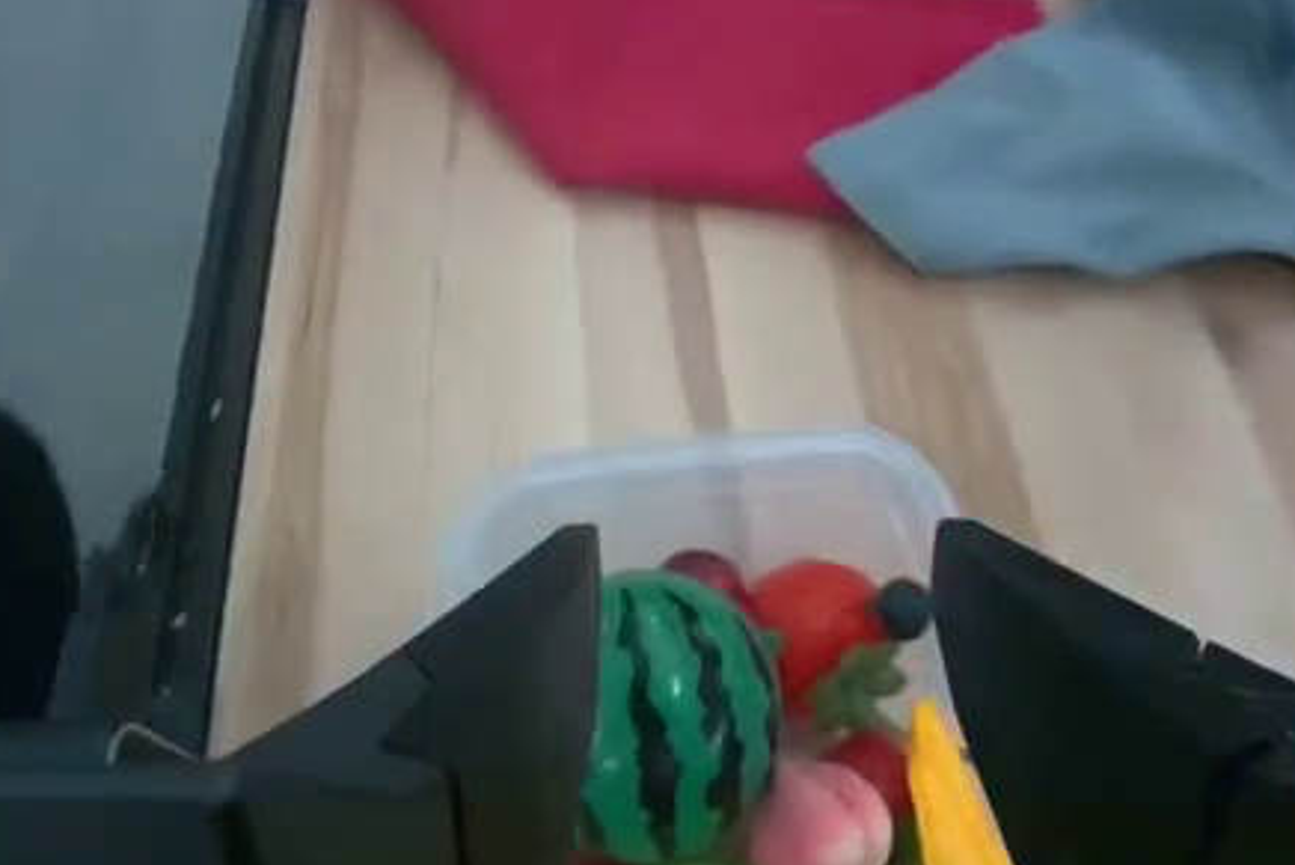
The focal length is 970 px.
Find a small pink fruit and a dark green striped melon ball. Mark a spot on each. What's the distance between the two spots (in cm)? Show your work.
Small pink fruit: pixel (824, 827), depth: about 19.5 cm
Dark green striped melon ball: pixel (690, 685), depth: about 18.9 cm
Gap in the image plane: about 4.1 cm
Depth gap = 19.5 - 18.9 = 0.6 cm
Distance = sqrt(gap in the image plane^2 + depth gap^2) = sqrt(4.1^2 + 0.6^2) = 4.1 cm
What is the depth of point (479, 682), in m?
0.068
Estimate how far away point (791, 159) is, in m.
0.344
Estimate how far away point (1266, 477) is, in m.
0.311
